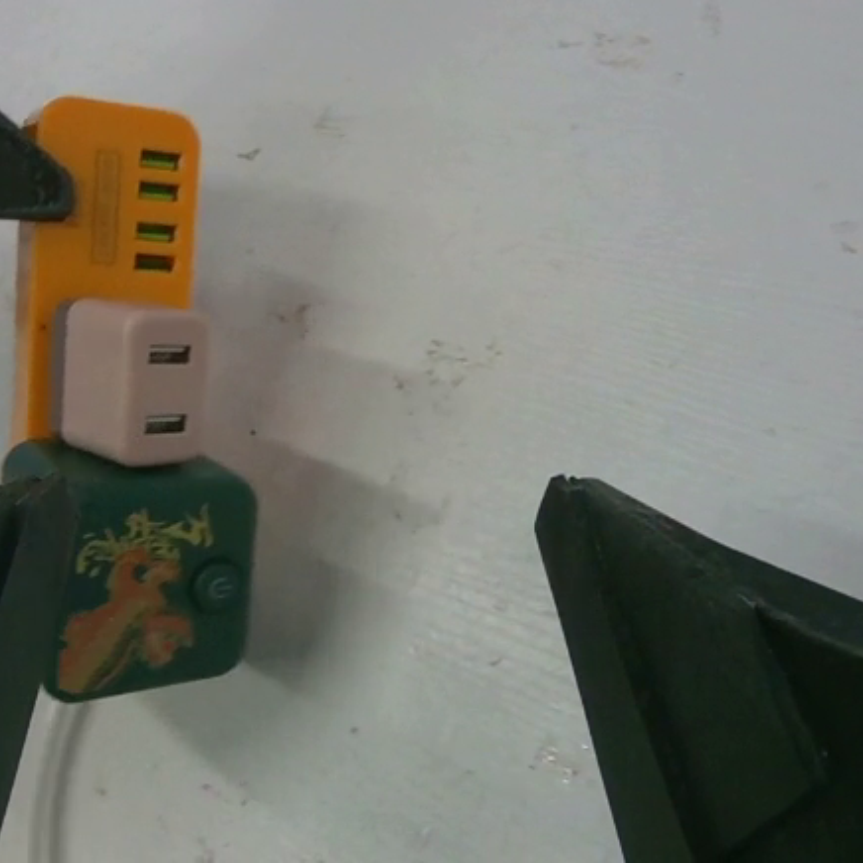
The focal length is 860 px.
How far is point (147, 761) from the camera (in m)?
0.278
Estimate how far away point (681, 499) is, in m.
0.244
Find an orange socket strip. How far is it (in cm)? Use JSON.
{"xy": [115, 254], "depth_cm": 25.6}
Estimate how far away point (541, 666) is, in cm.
24.1
